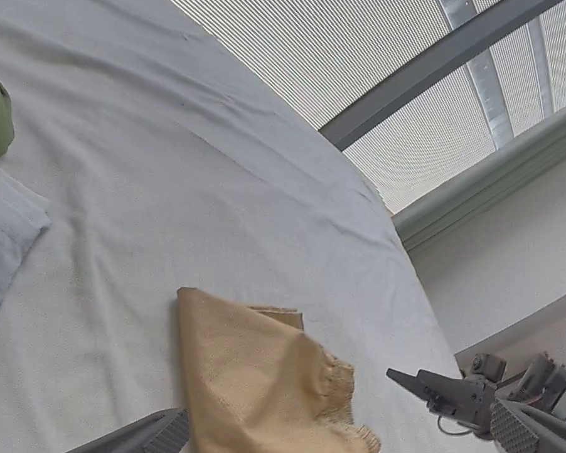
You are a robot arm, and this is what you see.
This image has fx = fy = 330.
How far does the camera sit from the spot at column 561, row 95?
It's about 146.5 centimetres away.
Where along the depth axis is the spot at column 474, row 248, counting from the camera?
That's 192.2 centimetres.
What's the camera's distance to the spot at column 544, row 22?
Its depth is about 114.0 centimetres.
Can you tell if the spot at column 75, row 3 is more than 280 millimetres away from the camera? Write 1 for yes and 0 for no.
1
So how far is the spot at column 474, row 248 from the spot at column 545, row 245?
approx 46.9 centimetres
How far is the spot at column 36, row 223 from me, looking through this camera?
About 25.9 centimetres.
